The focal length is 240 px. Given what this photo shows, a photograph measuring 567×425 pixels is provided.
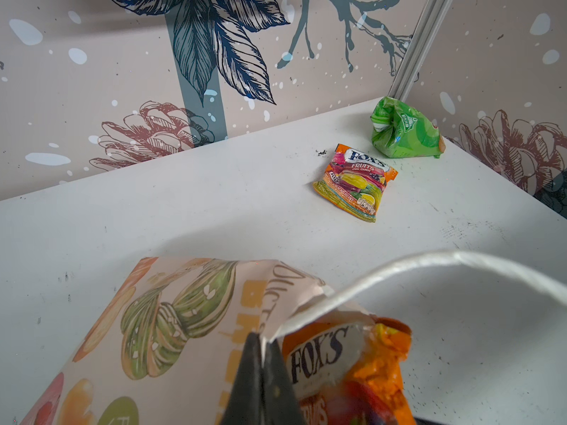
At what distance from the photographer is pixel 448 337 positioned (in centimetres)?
36.5

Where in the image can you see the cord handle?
(450, 258)

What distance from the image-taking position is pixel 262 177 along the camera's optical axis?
1.688 ft

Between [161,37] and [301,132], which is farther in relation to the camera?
[301,132]

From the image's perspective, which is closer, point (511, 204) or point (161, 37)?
point (161, 37)

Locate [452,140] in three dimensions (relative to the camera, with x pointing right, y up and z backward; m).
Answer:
(0.469, 0.189, -0.721)

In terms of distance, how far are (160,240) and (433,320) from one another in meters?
0.442

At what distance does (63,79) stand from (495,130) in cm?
91.7

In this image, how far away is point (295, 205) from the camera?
477mm

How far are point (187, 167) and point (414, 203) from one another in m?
0.482

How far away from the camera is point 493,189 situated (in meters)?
0.563

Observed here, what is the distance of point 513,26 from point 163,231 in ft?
2.646

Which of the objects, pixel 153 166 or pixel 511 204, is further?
pixel 511 204

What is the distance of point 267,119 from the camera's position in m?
0.631

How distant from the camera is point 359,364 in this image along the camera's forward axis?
0.118 m

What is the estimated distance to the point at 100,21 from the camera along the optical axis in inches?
13.60

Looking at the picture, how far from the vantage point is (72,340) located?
0.297 m

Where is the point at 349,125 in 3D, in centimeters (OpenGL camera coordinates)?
(17.5, 22.0, -66.3)
